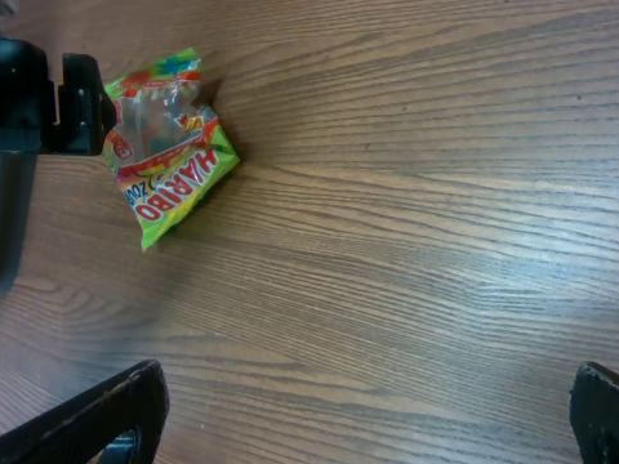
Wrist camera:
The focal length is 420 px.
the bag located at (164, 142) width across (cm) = 10.8
